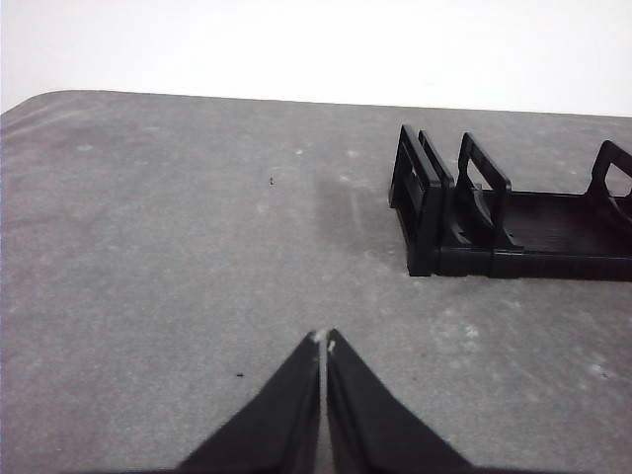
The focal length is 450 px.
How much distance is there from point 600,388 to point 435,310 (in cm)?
10.4

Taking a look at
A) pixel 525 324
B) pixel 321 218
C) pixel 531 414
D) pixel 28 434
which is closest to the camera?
pixel 28 434

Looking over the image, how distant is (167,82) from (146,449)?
60.3 cm

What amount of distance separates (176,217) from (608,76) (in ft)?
2.260

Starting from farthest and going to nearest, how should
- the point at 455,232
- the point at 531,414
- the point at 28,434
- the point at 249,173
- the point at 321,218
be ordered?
the point at 249,173
the point at 321,218
the point at 455,232
the point at 531,414
the point at 28,434

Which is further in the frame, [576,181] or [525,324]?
[576,181]

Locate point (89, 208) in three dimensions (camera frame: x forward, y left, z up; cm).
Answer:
(39.6, 20.6, 2.5)

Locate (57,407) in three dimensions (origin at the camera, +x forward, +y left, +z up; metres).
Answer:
(0.231, 0.136, -0.087)

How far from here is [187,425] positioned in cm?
22.7

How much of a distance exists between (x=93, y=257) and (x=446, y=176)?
0.266 meters

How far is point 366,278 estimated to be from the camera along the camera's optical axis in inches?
13.24

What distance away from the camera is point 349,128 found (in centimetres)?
61.0

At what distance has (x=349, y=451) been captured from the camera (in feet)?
0.278

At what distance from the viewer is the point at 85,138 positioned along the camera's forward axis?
1.721ft

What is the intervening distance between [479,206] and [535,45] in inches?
17.00

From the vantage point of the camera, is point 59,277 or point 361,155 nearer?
point 59,277

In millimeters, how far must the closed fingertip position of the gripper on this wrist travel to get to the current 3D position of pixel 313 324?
171

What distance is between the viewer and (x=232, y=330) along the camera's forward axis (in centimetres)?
28.4

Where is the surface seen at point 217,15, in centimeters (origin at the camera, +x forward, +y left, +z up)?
(64.2, 15.1, 31.7)

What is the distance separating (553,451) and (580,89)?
0.657 m

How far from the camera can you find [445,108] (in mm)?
719

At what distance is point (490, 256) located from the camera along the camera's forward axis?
342mm

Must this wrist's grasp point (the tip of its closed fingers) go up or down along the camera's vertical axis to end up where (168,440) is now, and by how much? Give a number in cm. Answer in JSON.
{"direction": "down", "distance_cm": 7.0}

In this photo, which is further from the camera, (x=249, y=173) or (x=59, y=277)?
(x=249, y=173)

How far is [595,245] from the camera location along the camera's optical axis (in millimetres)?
382

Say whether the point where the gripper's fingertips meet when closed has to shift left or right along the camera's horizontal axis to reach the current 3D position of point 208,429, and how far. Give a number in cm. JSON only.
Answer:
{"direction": "left", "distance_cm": 5.9}

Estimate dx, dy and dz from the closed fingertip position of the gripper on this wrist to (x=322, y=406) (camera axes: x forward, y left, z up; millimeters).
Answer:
(119, 2, -61)
